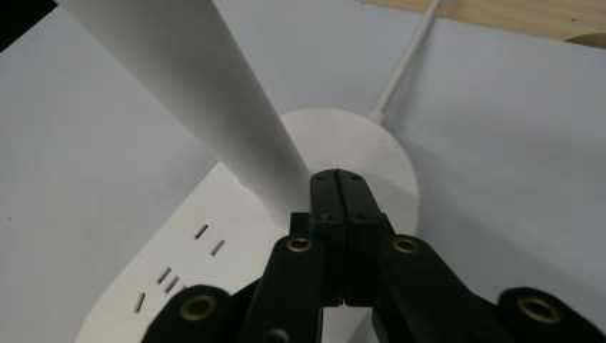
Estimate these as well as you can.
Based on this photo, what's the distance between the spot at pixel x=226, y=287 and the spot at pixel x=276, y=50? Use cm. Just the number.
17.5

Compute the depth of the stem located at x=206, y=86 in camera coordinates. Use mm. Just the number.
65

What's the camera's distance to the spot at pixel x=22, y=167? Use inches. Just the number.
10.3

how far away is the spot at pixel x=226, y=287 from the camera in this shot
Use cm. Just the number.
12.5

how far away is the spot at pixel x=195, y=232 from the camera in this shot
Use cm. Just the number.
14.2

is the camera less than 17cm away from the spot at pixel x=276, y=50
no

